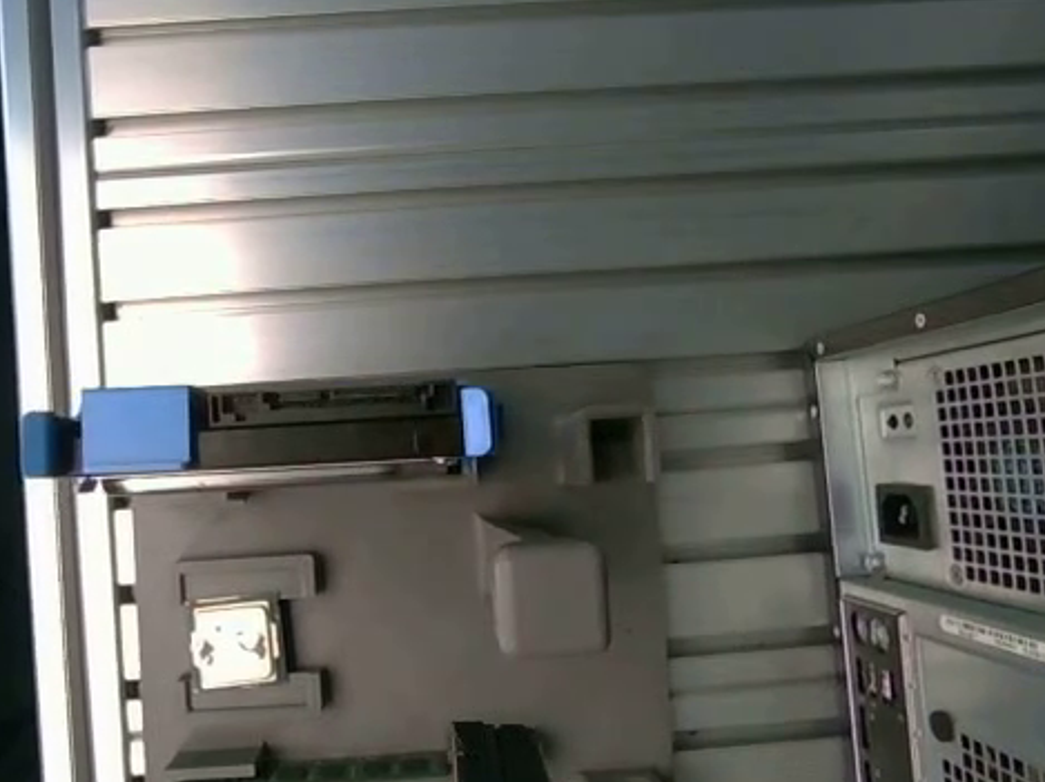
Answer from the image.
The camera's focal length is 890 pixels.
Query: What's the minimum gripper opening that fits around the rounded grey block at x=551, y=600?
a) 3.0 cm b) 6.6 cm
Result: a)
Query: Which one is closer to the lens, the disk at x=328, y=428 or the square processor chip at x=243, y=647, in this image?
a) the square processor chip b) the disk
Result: b)
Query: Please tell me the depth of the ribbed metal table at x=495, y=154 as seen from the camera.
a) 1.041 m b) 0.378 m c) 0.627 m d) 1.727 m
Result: b)
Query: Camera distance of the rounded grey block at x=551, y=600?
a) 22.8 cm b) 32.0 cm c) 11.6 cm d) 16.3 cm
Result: a)
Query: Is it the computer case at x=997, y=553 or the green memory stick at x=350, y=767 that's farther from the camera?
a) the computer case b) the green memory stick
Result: b)
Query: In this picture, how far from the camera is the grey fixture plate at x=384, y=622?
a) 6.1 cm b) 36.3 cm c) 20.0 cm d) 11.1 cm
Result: b)
